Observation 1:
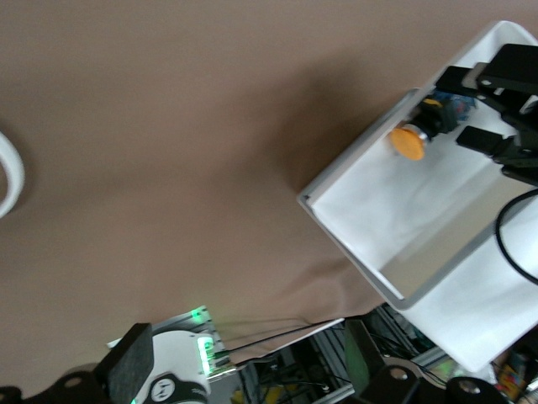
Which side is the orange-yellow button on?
right
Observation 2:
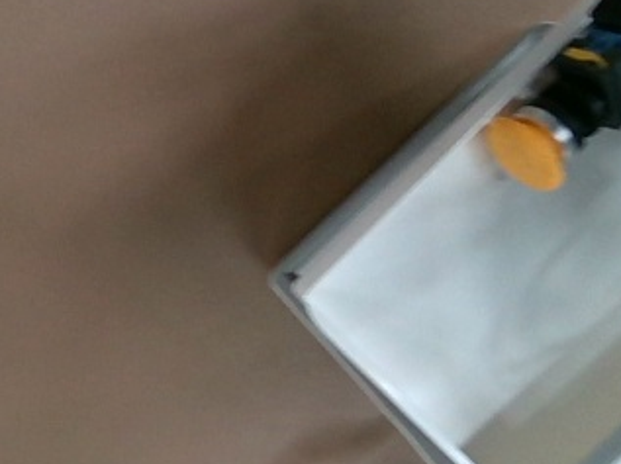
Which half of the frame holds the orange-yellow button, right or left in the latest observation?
right
